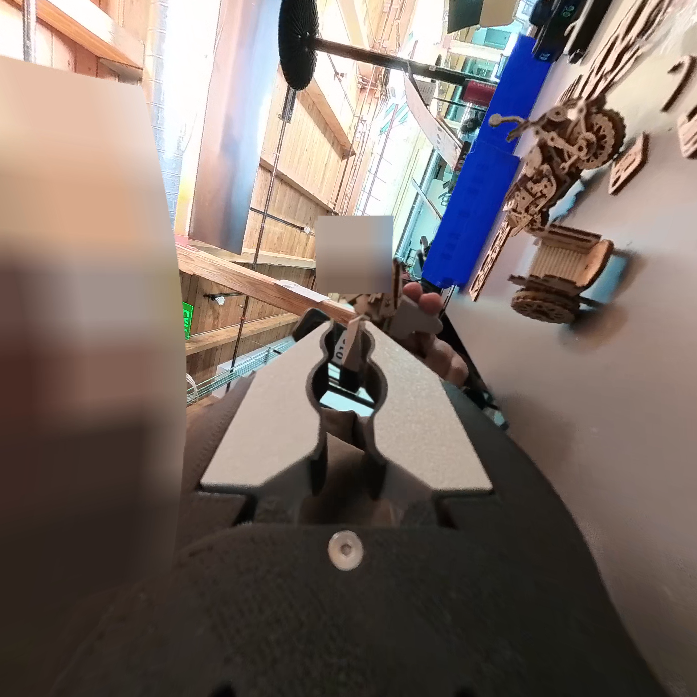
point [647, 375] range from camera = 11cm
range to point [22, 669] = 13cm
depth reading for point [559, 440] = 14cm
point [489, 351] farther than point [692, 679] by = 24cm
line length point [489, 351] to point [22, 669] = 36cm
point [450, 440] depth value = 7cm
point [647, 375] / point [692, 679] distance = 8cm
